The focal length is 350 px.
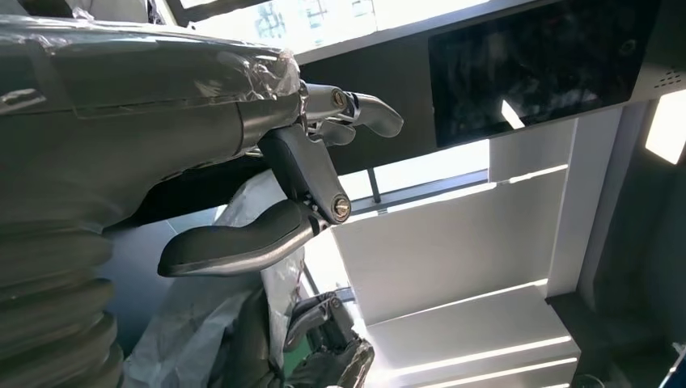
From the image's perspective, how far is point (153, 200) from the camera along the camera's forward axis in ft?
1.402
